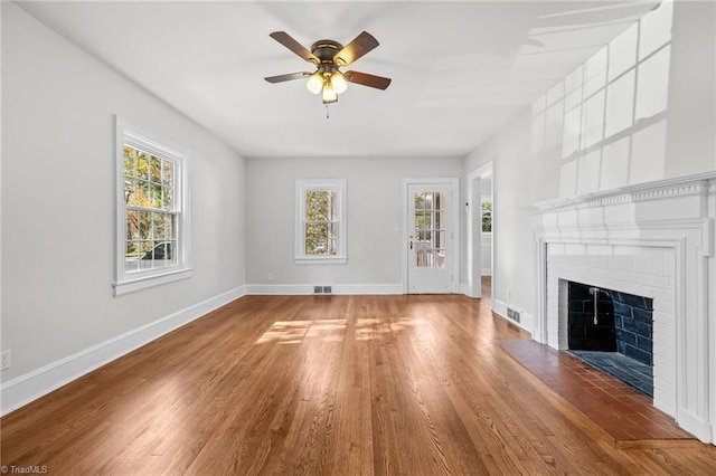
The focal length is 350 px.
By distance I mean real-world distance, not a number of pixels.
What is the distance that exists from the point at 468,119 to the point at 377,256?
303 cm

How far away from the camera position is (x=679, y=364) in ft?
6.57

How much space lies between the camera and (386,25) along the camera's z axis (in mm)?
2424

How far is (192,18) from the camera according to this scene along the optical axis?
7.75 ft

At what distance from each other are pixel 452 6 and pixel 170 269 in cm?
387

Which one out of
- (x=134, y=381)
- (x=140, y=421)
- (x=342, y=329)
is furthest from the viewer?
(x=342, y=329)

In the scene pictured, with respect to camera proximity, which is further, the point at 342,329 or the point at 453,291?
the point at 453,291

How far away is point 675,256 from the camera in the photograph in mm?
2057

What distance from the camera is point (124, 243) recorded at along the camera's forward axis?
10.6 feet

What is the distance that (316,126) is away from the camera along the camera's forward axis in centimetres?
470

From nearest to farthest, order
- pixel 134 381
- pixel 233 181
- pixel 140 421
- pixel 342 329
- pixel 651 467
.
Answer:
pixel 651 467, pixel 140 421, pixel 134 381, pixel 342 329, pixel 233 181

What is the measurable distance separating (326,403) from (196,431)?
0.78 metres

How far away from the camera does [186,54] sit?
2826mm

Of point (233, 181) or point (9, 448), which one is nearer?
point (9, 448)

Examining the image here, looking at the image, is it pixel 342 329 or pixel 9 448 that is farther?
pixel 342 329

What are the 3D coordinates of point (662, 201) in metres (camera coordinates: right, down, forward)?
(1.86, -0.22, 2.12)

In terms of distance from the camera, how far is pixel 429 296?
627 cm

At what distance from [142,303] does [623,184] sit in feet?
14.4

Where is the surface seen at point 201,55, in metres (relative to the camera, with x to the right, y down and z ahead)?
(-1.28, -1.50, 2.84)

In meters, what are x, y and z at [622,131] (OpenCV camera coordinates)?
(1.97, -0.80, 2.59)

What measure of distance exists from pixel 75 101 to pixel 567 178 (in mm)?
4282

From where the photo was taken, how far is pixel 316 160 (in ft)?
21.5

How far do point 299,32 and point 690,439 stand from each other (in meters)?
3.46
